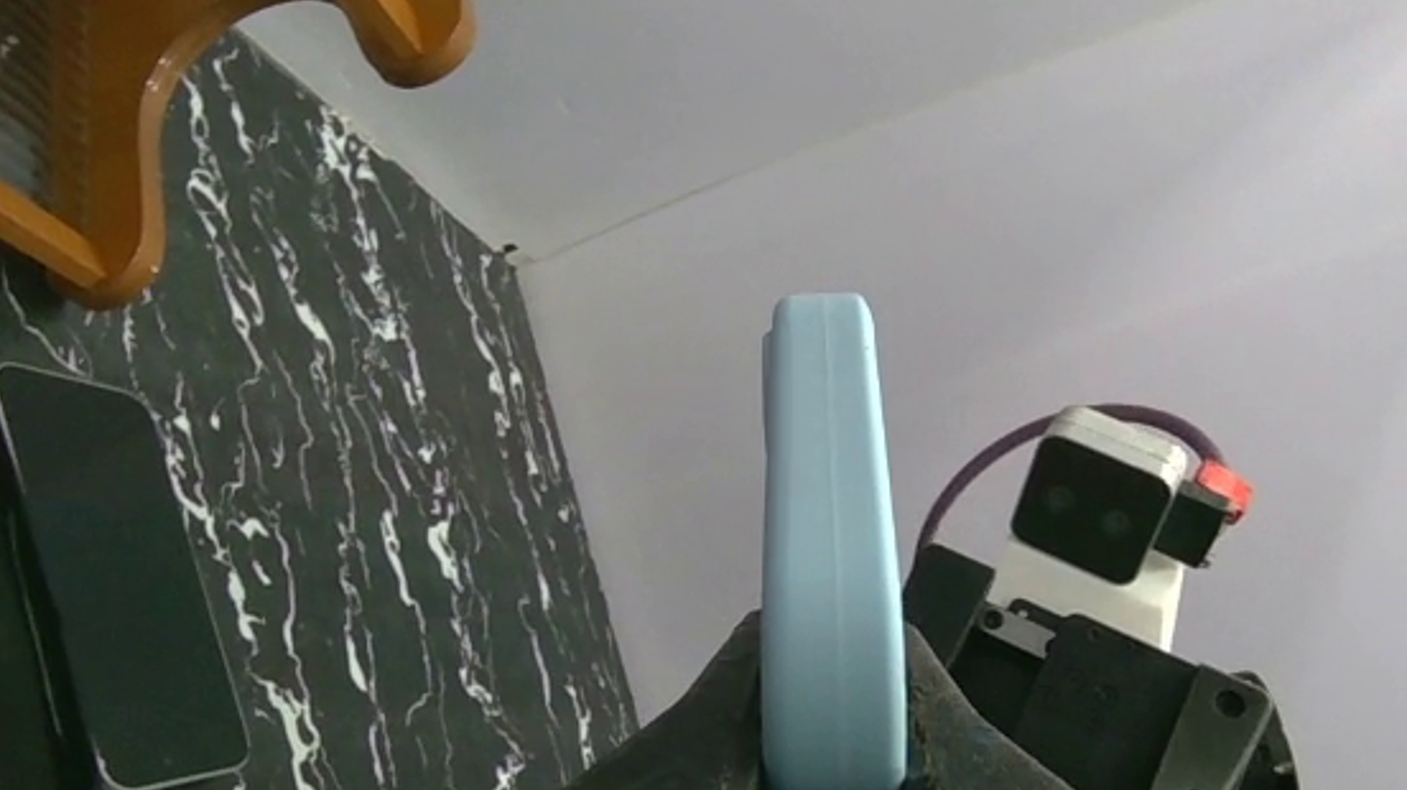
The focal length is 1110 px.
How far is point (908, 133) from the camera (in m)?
0.915
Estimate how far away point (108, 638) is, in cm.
35.3
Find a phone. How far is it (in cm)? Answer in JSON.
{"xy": [138, 658], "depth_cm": 36.1}
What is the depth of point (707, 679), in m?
0.116
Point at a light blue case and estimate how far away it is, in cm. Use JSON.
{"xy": [829, 612], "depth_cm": 10.3}
